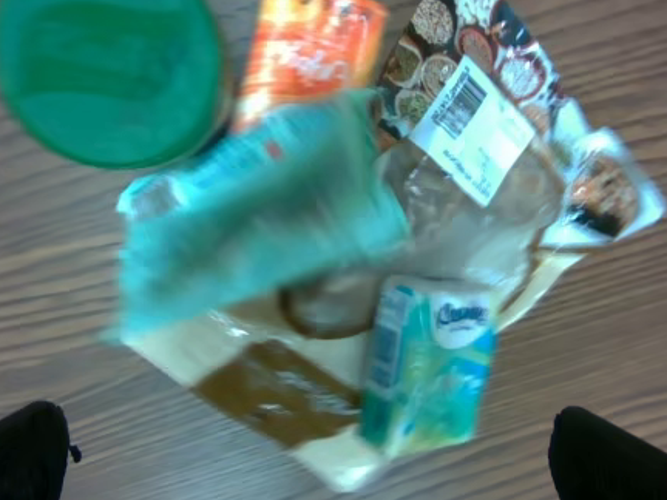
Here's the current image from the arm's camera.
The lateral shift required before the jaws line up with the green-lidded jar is 2.3 inches to the left.
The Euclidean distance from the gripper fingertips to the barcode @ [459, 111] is 5.7 inches.
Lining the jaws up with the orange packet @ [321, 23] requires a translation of 0.1 inches to the right and 2.7 inches up.
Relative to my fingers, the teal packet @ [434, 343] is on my right.
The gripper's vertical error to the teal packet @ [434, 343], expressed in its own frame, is 1.8 inches down.
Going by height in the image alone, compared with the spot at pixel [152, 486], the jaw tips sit higher.
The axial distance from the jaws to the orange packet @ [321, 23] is 5.6 inches.
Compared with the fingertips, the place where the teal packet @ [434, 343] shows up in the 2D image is higher.
